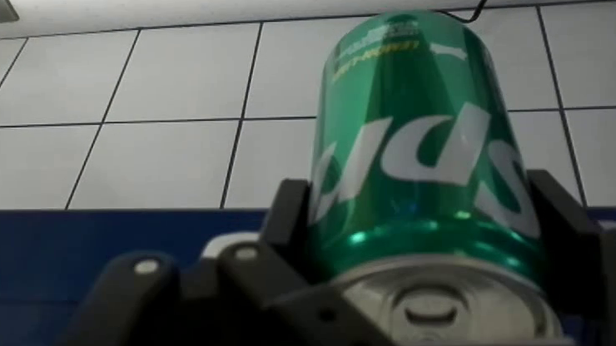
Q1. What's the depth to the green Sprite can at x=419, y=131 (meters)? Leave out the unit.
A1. 0.141

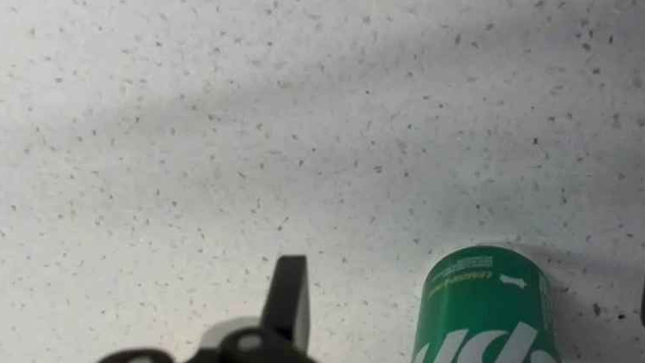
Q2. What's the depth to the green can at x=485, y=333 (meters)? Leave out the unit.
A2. 0.202

